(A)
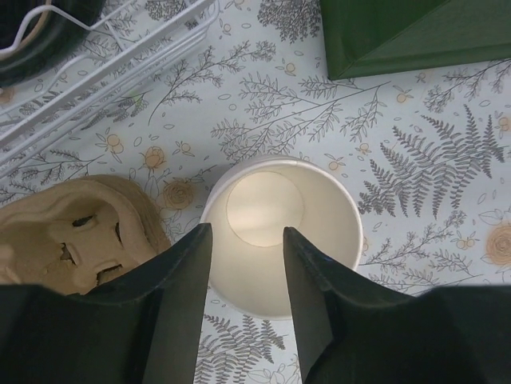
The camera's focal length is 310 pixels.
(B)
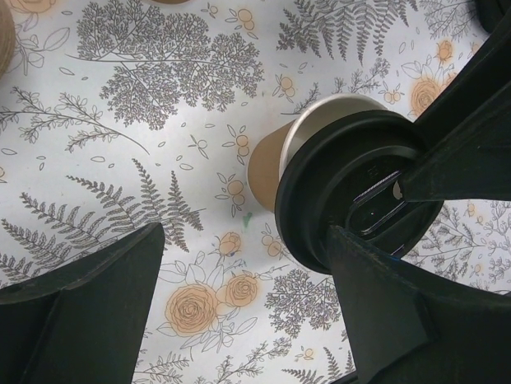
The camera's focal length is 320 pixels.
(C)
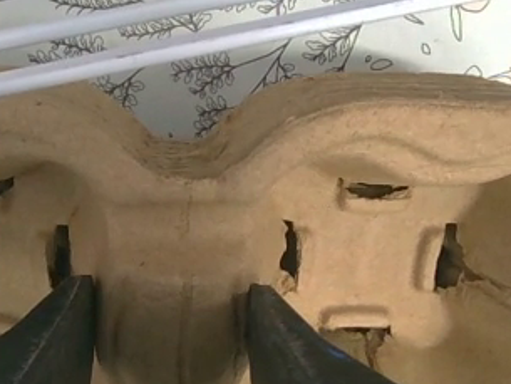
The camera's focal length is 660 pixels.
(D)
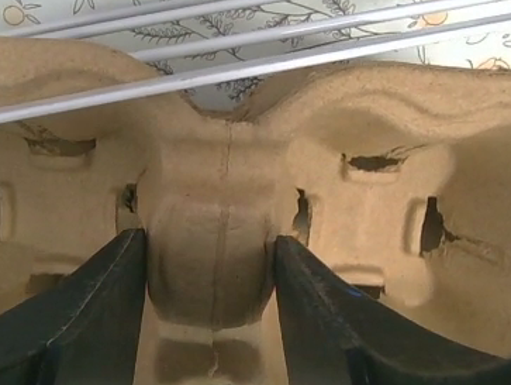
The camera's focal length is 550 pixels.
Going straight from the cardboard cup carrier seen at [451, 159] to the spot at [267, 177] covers 0.073m.
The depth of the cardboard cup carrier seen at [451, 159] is 0.182m.
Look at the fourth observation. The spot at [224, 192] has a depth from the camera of 0.138m.
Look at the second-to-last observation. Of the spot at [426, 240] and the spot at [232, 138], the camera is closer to the spot at [232, 138].
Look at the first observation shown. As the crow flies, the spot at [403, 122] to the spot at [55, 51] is 0.300m.
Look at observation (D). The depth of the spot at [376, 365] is 0.063m.
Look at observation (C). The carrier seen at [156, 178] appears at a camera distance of 0.129m.
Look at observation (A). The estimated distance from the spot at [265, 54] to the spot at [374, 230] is 0.194m.
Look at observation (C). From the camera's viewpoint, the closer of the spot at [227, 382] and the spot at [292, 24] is the spot at [292, 24].
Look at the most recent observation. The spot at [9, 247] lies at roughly 0.177m from the camera.
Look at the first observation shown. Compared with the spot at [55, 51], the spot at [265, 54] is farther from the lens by 0.041m.
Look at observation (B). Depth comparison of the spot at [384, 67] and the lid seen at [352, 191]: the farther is the spot at [384, 67].
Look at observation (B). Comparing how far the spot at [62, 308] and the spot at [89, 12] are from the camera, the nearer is the spot at [62, 308].
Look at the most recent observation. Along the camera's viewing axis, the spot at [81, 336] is 0.078m out.
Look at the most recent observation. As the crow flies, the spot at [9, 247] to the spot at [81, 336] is 0.114m.
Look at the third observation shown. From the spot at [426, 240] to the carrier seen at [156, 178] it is 0.090m.
